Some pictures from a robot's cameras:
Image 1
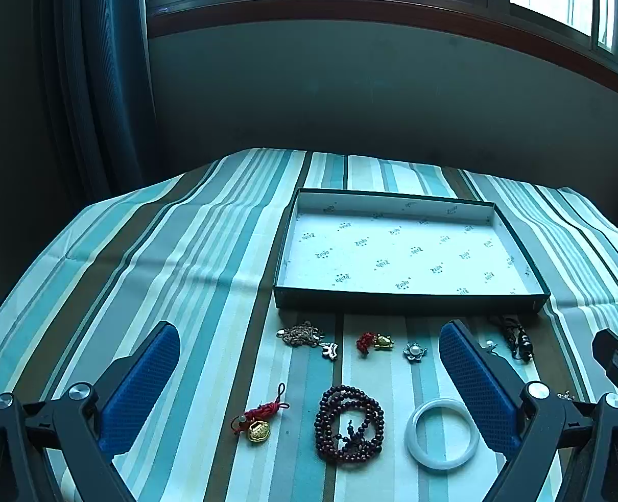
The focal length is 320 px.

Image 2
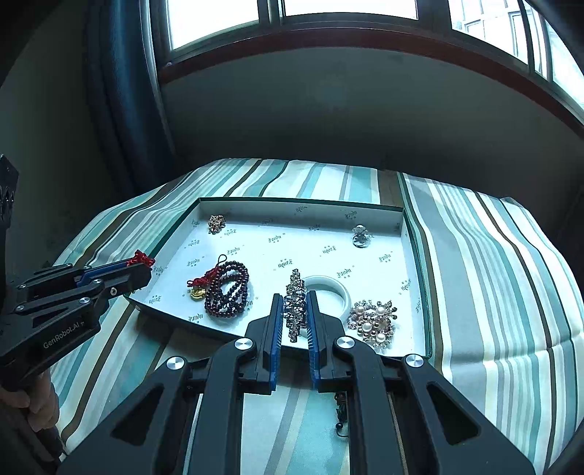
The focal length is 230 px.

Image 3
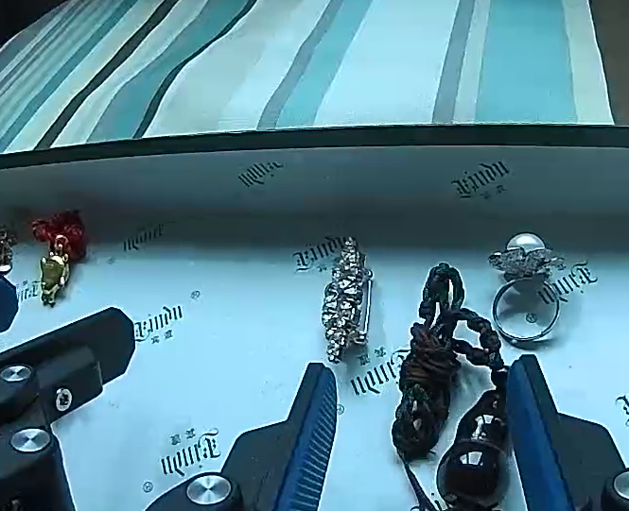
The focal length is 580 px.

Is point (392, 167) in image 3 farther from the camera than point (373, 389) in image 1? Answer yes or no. no
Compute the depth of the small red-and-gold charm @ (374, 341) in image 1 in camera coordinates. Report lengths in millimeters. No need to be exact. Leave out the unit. 304
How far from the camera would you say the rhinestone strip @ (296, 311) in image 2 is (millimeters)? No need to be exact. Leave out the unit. 119
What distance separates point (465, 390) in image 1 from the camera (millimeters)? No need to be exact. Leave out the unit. 89
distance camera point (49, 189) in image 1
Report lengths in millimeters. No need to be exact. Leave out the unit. 676
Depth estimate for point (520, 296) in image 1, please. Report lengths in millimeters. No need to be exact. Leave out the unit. 301
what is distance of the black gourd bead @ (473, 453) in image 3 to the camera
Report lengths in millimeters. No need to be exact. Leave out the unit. 124
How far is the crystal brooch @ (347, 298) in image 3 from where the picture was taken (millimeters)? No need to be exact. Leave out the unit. 166
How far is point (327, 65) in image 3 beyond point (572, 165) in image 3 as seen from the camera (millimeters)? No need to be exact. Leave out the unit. 111
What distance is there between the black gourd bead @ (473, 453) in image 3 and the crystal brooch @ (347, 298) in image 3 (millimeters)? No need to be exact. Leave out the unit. 60
